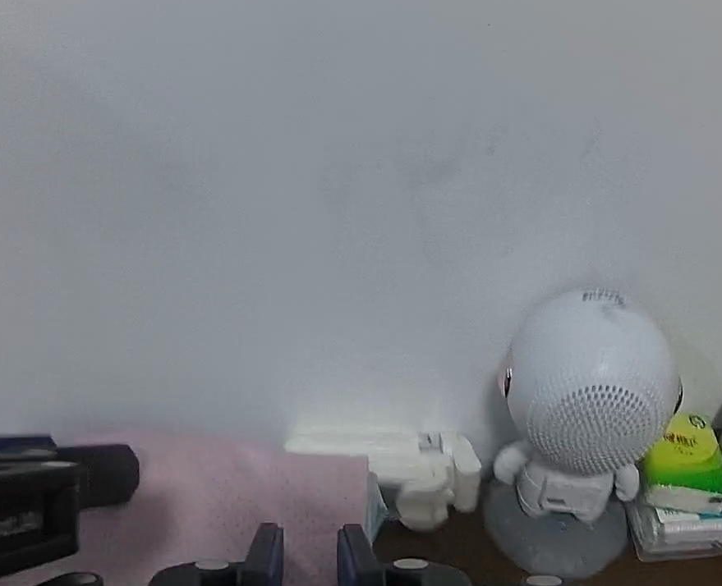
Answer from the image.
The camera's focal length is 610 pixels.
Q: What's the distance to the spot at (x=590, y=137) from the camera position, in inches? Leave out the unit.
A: 10.2
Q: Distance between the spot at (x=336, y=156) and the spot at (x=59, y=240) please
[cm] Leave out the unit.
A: 15.1
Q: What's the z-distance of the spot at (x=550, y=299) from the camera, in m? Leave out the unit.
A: 0.298
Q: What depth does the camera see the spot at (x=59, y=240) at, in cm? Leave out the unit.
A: 29.6
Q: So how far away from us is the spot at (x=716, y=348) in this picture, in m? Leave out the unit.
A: 0.304
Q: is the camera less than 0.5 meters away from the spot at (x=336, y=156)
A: yes
